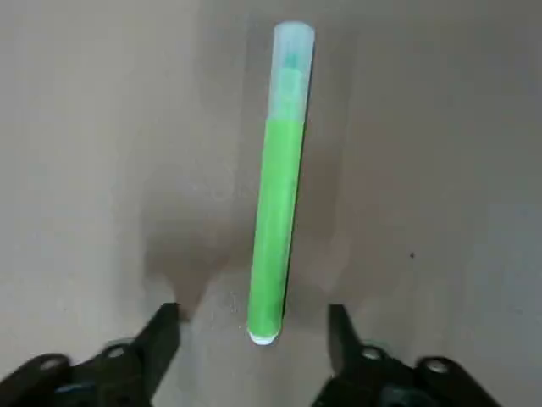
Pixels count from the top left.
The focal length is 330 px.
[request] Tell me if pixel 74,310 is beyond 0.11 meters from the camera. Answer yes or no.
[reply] yes
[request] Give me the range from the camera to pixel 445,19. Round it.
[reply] approximately 12 centimeters
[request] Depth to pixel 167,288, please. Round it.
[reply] approximately 15 centimeters
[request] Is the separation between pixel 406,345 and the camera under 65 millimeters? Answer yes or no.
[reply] no
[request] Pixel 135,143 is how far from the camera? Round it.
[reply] approximately 14 centimeters
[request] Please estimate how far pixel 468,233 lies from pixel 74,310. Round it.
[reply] approximately 19 centimeters
